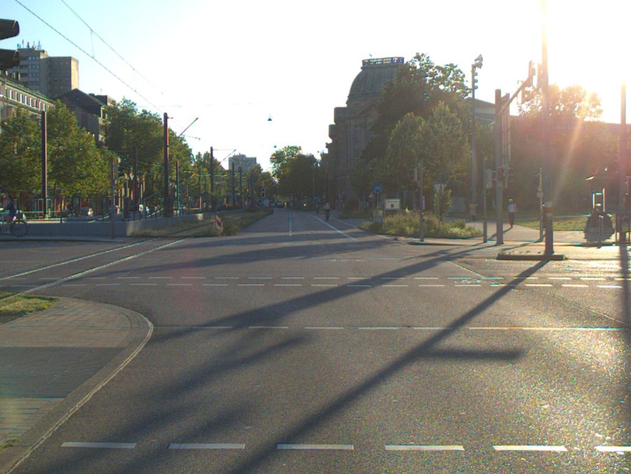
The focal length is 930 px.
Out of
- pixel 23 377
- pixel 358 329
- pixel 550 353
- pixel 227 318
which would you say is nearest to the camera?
pixel 23 377

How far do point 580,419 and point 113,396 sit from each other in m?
3.62

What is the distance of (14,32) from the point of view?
28.1 feet

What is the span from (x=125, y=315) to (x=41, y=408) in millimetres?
5783

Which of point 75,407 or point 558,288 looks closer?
point 75,407

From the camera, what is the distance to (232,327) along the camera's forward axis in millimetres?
11831

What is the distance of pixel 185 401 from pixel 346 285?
10894mm

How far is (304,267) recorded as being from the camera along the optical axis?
22816 millimetres

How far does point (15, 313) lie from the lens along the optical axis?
1330cm

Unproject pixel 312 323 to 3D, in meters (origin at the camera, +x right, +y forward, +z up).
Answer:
(-0.04, 12.19, -1.08)

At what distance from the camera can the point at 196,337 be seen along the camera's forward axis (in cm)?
1100

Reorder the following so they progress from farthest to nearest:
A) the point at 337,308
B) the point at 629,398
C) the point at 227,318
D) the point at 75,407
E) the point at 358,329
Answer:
the point at 337,308 → the point at 227,318 → the point at 358,329 → the point at 629,398 → the point at 75,407

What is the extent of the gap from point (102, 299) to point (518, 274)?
30.9ft

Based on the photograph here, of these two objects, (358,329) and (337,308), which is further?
(337,308)

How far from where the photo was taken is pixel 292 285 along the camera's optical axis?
59.3 feet

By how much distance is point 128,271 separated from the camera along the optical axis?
21.6 metres

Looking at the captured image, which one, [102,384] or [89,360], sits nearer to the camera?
[102,384]

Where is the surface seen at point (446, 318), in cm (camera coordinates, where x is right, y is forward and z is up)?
(180, 1280, -106)

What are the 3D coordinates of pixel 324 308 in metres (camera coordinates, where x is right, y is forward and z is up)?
(0.15, 13.97, -1.01)

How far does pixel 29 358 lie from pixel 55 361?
36cm

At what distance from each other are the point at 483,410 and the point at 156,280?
1289 centimetres

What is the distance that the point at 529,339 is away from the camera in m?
10.9

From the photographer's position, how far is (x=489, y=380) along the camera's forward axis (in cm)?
831
